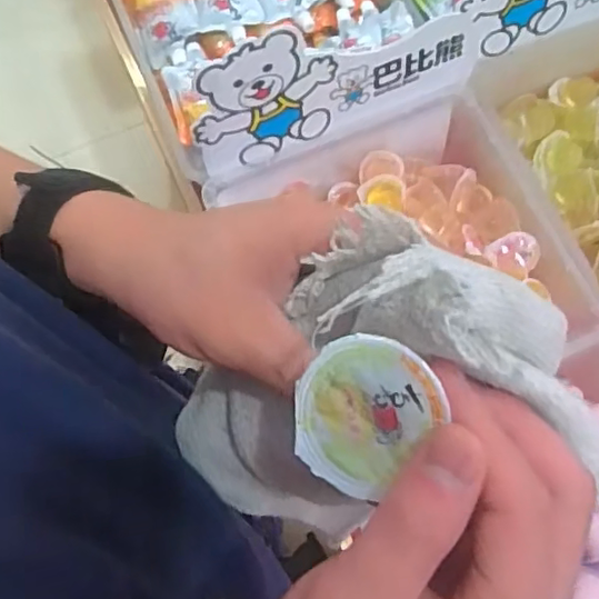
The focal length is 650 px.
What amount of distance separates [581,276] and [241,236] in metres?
0.460

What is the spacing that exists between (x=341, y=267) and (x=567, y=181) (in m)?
0.581

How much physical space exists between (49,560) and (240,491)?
0.371 feet

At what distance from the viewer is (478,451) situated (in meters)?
0.169

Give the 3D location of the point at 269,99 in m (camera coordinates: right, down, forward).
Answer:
(-0.026, -0.181, 0.581)

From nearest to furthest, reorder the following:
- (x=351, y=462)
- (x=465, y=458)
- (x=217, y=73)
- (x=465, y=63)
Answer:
1. (x=465, y=458)
2. (x=351, y=462)
3. (x=217, y=73)
4. (x=465, y=63)

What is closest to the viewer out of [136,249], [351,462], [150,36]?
[351,462]

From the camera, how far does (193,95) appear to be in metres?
0.678

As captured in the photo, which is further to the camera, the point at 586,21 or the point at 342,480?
the point at 586,21

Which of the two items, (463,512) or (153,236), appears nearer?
(463,512)

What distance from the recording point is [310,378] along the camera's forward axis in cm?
19.9

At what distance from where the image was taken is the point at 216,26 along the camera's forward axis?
71.6 centimetres

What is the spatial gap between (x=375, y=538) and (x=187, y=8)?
679mm

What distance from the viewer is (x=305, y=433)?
0.202 m

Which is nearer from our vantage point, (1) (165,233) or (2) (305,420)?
(2) (305,420)

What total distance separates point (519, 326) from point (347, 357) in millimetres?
53

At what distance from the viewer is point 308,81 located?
583mm

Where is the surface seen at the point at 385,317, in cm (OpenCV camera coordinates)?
(2.6, 0.5, 19.5)

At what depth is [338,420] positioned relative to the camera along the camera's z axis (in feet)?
0.644

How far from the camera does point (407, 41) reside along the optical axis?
1.930 ft

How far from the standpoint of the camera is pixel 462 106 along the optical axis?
67.1cm

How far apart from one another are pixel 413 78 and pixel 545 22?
165mm

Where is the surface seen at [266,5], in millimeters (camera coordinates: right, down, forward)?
(-37, -335, 726)
